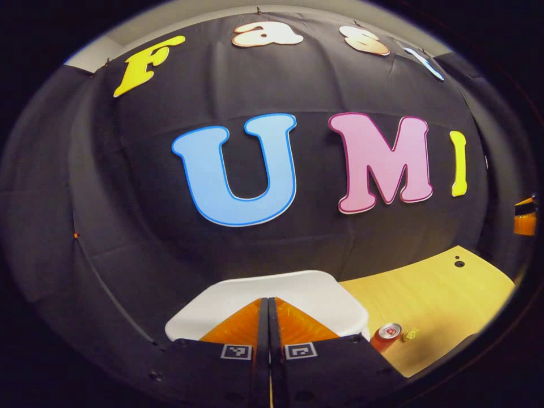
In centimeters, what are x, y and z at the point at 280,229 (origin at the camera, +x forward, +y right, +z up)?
(49.7, 2.3, -7.9)

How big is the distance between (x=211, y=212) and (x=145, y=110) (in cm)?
42.0

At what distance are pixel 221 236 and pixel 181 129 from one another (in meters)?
0.363

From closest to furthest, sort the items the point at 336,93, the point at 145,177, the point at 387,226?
the point at 336,93 → the point at 145,177 → the point at 387,226

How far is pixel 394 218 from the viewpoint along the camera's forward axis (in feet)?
1.601

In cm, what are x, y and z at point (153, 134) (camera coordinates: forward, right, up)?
(40.5, -33.7, 23.0)

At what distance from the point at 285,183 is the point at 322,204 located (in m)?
0.121

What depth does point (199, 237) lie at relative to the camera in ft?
1.657

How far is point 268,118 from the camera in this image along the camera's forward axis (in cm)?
40.7

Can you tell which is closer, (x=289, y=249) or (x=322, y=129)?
(x=322, y=129)

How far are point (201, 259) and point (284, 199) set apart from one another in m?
0.345

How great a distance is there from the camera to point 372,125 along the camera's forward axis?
40.1cm

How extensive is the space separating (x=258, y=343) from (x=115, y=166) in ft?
2.173

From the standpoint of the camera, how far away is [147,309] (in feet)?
1.654

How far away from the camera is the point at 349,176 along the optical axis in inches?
17.61

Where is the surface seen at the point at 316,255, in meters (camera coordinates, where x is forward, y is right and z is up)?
(0.530, 0.139, -0.180)

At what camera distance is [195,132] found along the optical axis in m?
0.410

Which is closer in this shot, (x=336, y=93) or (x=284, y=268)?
(x=336, y=93)

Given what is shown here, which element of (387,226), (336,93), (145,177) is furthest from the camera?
(387,226)

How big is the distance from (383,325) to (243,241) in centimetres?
51.7

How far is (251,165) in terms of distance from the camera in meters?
0.442

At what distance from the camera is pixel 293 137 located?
0.423m

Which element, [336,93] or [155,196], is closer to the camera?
[336,93]
